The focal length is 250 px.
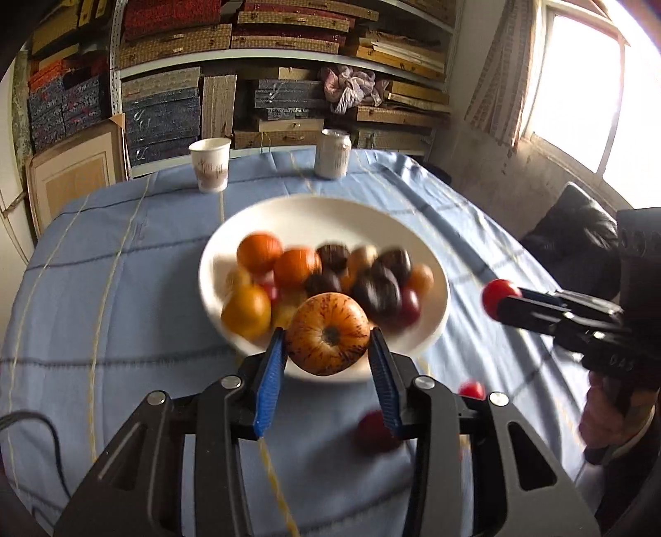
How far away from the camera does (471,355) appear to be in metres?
0.226

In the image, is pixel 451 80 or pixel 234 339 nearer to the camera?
pixel 234 339

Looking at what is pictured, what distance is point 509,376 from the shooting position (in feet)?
0.686

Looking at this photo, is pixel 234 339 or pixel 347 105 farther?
pixel 347 105

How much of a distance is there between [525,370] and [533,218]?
1.329 m

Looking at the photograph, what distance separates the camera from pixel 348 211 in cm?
33.8

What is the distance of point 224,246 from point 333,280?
0.437 feet

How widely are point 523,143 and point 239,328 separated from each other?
161.8cm

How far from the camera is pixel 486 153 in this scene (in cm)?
121.5

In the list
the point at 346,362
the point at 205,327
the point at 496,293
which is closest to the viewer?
the point at 346,362

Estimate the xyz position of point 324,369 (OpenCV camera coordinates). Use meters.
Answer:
(-0.001, 0.043, 0.107)

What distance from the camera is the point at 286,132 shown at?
114.7 cm

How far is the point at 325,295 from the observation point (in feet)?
0.395

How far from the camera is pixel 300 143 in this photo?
4.001ft

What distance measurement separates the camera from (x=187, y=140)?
3.214 ft

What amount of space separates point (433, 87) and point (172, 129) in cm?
155.1

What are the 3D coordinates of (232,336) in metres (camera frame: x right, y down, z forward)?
(-0.069, 0.046, 0.172)

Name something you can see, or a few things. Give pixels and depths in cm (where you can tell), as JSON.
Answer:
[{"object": "bowl", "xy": [434, 264]}, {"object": "tablecloth", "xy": [124, 289], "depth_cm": 22.1}, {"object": "striped orange fruit", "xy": [329, 333], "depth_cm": 10.9}]
